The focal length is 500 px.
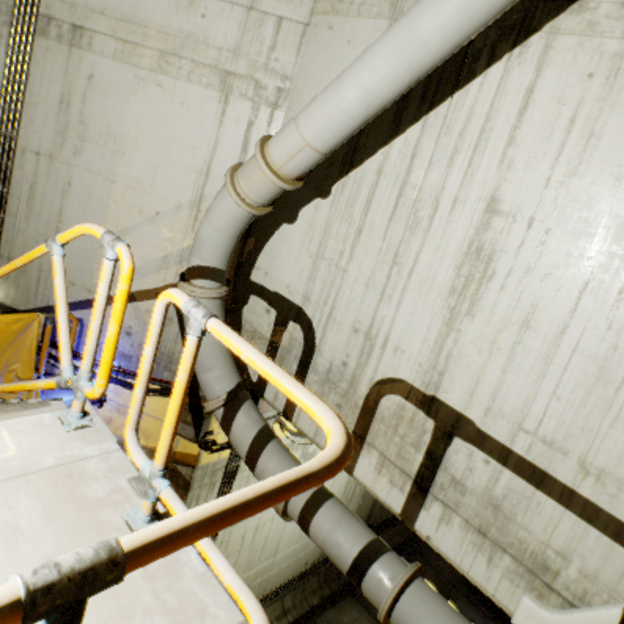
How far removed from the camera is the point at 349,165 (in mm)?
5734

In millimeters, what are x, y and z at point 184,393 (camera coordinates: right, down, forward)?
(-666, 408, 2655)

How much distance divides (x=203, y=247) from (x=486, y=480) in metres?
3.74

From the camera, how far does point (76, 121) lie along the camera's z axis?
679cm

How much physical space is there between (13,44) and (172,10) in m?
2.37

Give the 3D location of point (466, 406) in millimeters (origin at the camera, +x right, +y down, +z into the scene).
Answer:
(1468, 871, 5015)

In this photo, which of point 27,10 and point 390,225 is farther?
point 27,10

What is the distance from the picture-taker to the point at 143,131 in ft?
22.0

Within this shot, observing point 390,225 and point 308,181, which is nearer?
point 390,225

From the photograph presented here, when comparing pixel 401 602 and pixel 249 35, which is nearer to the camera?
pixel 401 602

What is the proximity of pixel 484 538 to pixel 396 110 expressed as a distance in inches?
170

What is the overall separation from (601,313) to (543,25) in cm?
255

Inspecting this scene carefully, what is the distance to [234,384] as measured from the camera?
6321mm

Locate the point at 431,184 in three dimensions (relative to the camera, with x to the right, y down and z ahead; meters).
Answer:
(1.22, -1.33, 5.08)

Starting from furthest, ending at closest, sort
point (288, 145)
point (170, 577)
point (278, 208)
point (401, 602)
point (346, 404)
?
point (278, 208), point (346, 404), point (401, 602), point (288, 145), point (170, 577)

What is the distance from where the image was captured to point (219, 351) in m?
6.23

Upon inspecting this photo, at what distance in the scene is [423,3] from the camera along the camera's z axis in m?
3.63

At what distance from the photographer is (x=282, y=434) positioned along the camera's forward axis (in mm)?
9530

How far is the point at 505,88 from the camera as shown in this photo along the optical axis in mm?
4519

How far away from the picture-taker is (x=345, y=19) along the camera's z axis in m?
5.64

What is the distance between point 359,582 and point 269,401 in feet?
7.76

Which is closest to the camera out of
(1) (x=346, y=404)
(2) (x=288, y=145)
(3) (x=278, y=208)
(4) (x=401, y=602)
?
(2) (x=288, y=145)

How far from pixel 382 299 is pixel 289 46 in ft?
11.4
